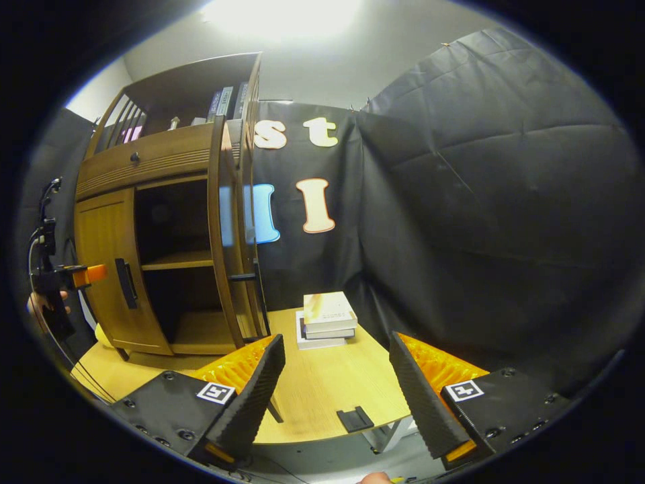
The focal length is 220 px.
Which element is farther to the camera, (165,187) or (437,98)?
(437,98)

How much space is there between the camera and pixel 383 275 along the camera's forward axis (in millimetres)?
986

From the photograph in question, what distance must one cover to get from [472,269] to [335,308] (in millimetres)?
470

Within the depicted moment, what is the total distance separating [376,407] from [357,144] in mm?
1399

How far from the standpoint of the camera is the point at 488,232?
0.443 metres

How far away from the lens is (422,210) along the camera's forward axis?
710mm

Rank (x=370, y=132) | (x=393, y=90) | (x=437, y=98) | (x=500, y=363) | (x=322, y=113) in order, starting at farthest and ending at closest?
1. (x=322, y=113)
2. (x=370, y=132)
3. (x=393, y=90)
4. (x=437, y=98)
5. (x=500, y=363)

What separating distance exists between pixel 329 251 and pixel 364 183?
454 millimetres

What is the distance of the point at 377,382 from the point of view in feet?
1.411

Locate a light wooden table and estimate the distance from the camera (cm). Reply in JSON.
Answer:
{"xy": [334, 389], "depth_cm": 42.6}

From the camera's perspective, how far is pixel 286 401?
1.270 ft

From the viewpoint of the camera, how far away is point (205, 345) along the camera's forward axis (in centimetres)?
46.7

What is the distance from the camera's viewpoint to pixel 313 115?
1168mm

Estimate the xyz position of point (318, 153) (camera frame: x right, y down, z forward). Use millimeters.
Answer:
(-27, -571, 1138)

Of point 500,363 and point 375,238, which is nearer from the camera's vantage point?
point 500,363

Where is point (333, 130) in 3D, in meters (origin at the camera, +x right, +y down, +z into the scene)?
(0.058, -0.786, 1.182)

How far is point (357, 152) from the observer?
1183 mm

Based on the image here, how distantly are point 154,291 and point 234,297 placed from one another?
2.446 ft
